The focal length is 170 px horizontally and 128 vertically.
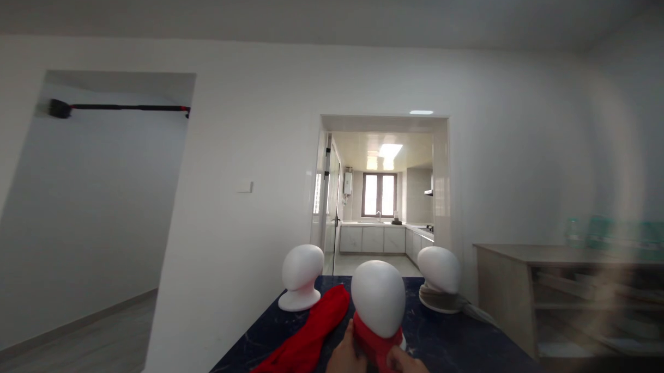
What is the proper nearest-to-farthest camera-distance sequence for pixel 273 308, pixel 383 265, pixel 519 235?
pixel 383 265
pixel 273 308
pixel 519 235

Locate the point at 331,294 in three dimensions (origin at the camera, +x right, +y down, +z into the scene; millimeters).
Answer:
(-1, 620, 721)

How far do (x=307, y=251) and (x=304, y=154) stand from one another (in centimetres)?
74.7

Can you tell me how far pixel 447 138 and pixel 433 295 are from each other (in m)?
1.142

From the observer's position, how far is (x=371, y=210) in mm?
4541

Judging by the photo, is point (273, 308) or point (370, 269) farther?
point (273, 308)

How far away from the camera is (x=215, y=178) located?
3.997 feet

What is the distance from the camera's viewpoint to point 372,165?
15.043 feet

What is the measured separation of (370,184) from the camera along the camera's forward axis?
473.5 centimetres

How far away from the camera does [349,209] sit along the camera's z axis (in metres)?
4.298

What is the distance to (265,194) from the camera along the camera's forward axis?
1.136 meters

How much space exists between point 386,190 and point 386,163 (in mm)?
1018

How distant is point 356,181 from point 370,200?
90.6 cm

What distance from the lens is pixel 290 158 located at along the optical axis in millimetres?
1154

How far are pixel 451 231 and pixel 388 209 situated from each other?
3.611 m

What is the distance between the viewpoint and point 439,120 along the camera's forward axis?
1026 mm

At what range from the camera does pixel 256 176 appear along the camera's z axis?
1162 mm

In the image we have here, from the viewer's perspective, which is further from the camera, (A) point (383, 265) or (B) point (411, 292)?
(B) point (411, 292)

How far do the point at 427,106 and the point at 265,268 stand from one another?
220.1 cm

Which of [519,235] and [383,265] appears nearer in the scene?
[383,265]

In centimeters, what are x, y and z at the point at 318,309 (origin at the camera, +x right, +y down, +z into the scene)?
(-4.9, 62.2, 63.9)

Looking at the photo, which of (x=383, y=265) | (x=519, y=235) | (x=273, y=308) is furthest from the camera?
(x=519, y=235)

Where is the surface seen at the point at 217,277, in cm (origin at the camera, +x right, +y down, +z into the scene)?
(-65.2, 70.7, 109.5)
